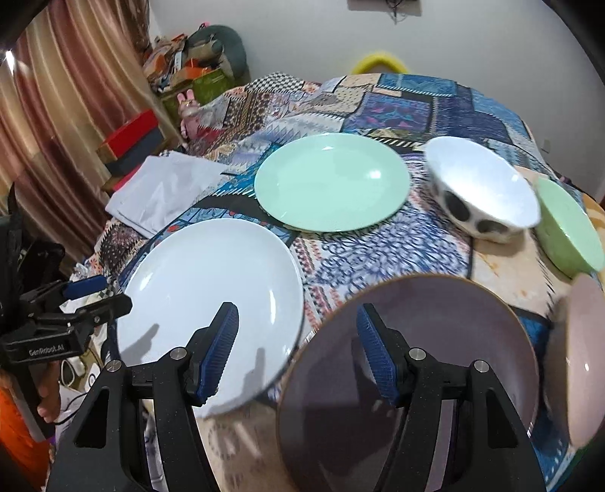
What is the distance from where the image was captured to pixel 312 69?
1.151 m

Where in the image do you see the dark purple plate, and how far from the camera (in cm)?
(435, 341), 13.0 cm

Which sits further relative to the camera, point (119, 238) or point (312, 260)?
point (119, 238)

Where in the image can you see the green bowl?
(567, 231)

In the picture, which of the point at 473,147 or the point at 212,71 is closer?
the point at 473,147

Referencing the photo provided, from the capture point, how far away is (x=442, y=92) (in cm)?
45.4

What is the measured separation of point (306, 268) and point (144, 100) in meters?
1.677

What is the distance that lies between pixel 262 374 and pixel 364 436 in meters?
0.081

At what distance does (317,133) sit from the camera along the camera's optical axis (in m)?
0.476

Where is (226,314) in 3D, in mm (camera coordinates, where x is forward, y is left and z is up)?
(100, 32, -28)

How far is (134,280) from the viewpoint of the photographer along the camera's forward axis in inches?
8.26

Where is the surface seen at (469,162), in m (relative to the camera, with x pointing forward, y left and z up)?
(0.204, -0.203, 0.104)

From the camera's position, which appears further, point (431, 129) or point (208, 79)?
point (208, 79)

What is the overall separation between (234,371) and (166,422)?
119mm

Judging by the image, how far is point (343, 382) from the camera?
0.127m

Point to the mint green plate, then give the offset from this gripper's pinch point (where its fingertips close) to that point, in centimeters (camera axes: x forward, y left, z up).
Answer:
(333, 186), offset (13.3, -4.2, 11.2)

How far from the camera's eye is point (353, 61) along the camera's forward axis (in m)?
1.013

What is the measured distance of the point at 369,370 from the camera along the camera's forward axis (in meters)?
0.130

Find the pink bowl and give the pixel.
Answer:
[579,360]

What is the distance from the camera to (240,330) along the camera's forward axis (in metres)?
0.179

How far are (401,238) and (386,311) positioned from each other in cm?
7.3
